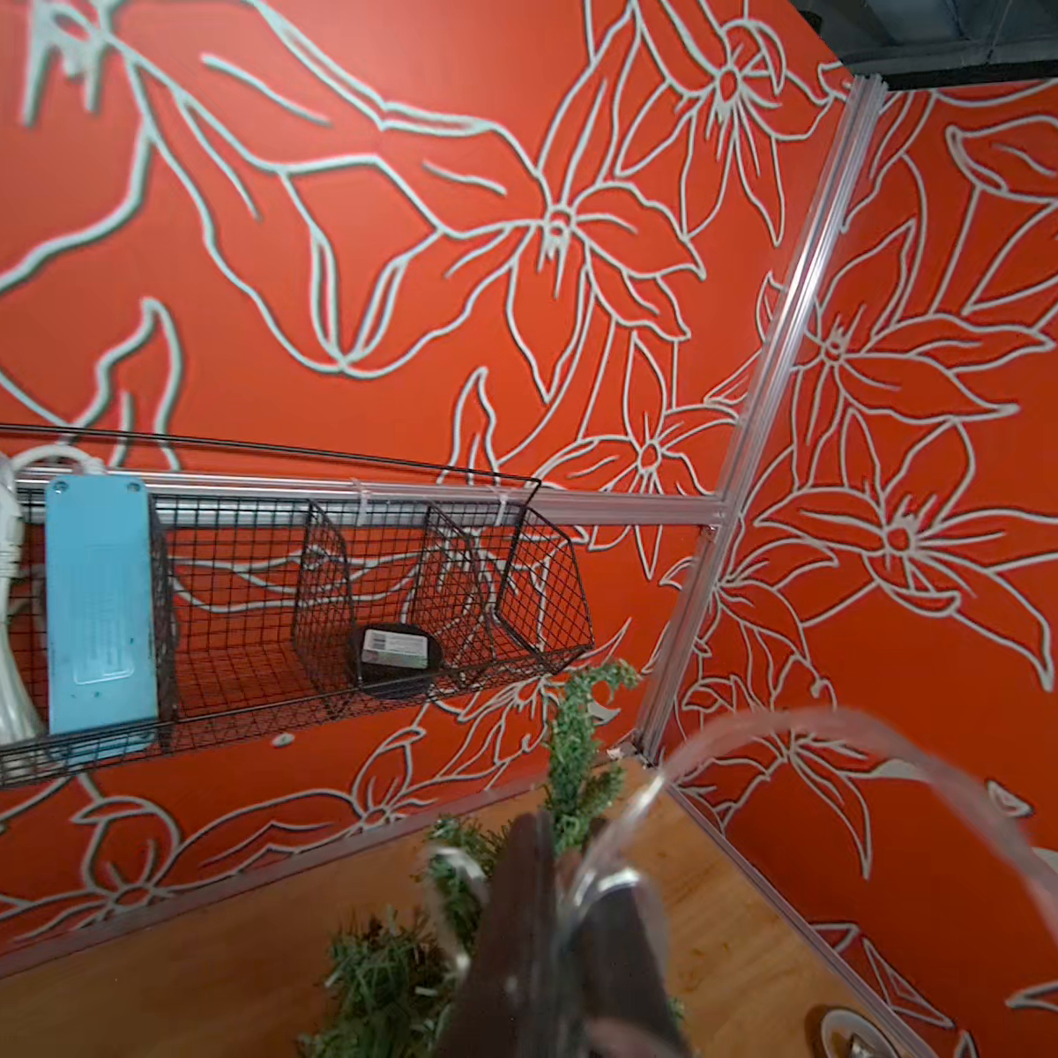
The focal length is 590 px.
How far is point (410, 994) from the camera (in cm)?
26.4
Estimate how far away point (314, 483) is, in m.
0.51
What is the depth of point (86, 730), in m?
0.34
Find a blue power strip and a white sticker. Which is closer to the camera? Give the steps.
Blue power strip: at (102, 681), depth ≈ 34.9 cm
White sticker: at (391, 648), depth ≈ 51.6 cm
Depths: 34.9 < 51.6
Answer: blue power strip
